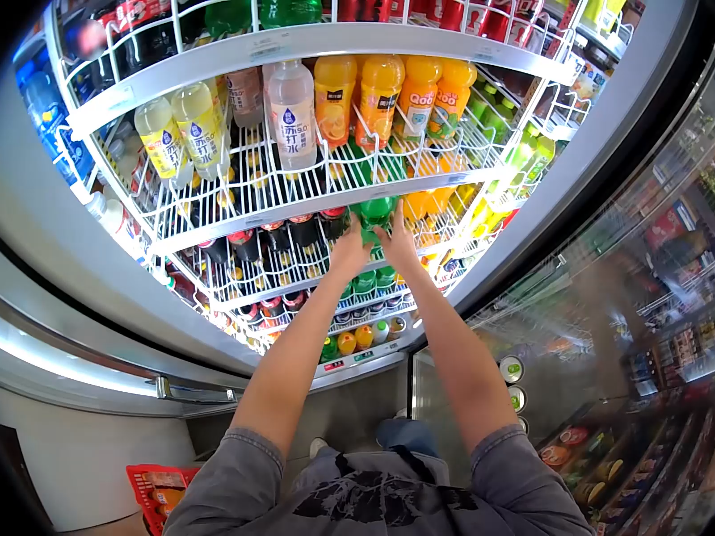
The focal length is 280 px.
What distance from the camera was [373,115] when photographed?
389mm

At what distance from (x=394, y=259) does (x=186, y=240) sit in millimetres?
361

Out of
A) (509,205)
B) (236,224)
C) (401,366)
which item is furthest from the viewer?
(401,366)

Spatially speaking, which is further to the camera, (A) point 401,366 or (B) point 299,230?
(A) point 401,366

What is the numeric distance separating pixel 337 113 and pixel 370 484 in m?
0.585

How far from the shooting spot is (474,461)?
0.812ft

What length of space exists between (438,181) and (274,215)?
10.65 inches

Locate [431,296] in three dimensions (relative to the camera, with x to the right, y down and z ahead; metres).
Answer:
(0.118, 0.045, 0.427)

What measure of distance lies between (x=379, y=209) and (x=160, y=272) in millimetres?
447

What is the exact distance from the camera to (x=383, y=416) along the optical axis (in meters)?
1.386

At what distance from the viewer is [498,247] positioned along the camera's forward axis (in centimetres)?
54.9

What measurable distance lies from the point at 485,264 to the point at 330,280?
0.376m

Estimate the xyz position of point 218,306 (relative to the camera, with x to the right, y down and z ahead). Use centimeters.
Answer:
(-36.0, 9.9, 64.3)

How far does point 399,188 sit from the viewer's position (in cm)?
42.0

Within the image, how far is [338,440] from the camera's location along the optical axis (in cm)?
139.1

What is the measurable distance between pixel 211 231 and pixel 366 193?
0.798 feet

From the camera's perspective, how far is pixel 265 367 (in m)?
0.330

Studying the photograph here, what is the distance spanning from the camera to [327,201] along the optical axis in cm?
40.8

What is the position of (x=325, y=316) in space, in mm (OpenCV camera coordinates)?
(-49, 73, 410)

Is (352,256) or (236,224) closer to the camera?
(236,224)

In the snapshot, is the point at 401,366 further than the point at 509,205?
Yes

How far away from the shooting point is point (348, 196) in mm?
413

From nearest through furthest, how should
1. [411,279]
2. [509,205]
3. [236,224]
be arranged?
1. [236,224]
2. [411,279]
3. [509,205]
